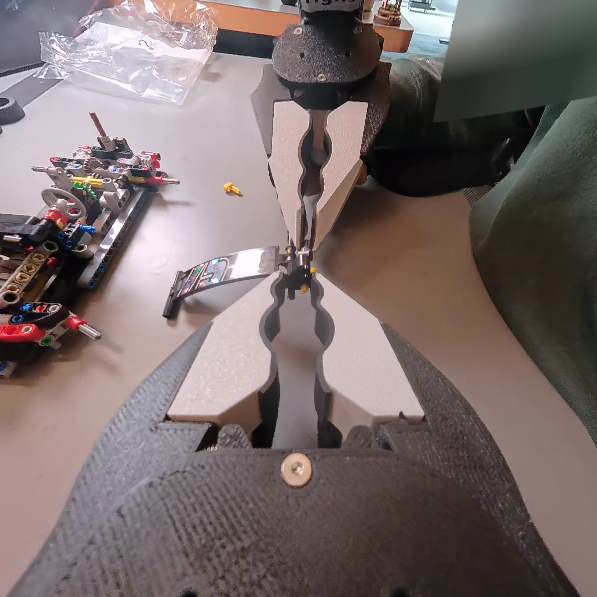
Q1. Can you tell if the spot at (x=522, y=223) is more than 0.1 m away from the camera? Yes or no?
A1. Yes.

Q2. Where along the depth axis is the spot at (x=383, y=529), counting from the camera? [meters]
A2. 0.043 m.

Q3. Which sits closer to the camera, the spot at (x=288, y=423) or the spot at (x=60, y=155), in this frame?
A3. The spot at (x=288, y=423).

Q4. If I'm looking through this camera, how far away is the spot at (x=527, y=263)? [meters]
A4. 0.205 m.

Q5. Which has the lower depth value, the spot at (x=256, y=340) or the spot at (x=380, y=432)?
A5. The spot at (x=380, y=432).

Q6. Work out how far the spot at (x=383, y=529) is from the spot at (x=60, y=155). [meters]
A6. 0.413 m.

